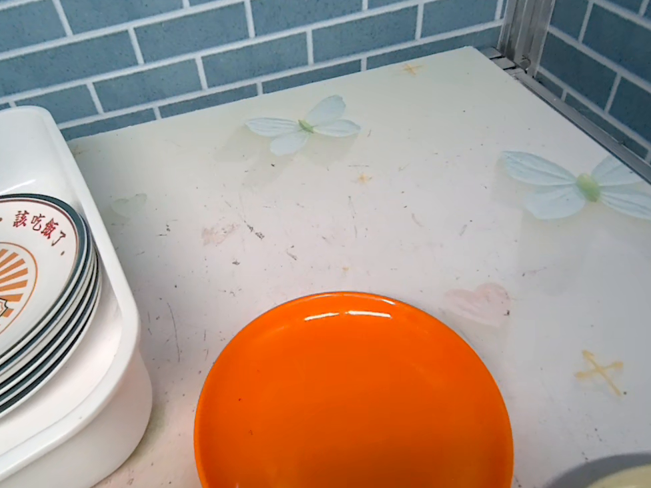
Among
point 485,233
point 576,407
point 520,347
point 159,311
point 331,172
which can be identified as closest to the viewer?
point 576,407

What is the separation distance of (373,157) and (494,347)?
0.201 metres

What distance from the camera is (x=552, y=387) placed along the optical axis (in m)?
0.254

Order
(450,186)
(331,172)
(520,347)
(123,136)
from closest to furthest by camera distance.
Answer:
(520,347) → (450,186) → (331,172) → (123,136)

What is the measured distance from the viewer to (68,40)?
458 mm

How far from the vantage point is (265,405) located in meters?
0.240

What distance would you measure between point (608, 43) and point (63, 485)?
1.853 ft

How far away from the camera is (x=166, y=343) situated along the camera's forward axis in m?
0.281

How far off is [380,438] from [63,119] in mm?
490

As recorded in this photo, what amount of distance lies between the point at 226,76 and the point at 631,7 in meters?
0.383

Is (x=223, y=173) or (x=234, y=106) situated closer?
(x=223, y=173)

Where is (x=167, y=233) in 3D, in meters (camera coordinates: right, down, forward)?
(-0.132, -0.007, 0.362)

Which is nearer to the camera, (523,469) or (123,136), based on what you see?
(523,469)

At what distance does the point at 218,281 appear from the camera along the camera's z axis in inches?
12.55

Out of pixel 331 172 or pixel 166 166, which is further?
pixel 166 166

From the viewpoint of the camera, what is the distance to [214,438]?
21.8cm

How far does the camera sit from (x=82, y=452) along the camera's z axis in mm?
177

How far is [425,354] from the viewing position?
0.256 metres

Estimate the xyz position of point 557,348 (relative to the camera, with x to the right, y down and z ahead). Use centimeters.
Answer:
(12.6, 5.6, 27.2)

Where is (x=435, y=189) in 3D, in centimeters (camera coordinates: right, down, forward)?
(8.4, -3.8, 38.1)

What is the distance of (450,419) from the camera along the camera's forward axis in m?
0.233

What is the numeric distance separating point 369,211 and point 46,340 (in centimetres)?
24.6

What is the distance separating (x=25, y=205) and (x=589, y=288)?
0.394m
